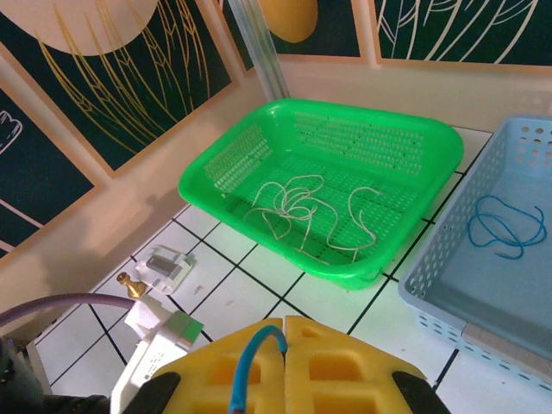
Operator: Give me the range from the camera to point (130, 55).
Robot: Approximately 58.0 cm
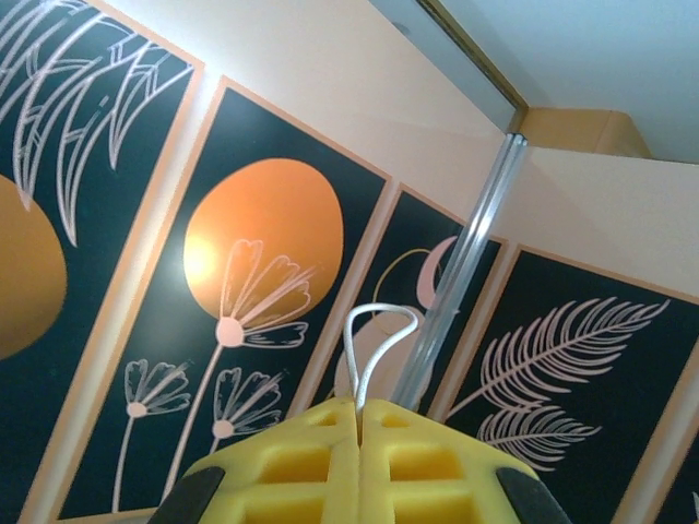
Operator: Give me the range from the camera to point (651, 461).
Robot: Approximately 62.2 cm
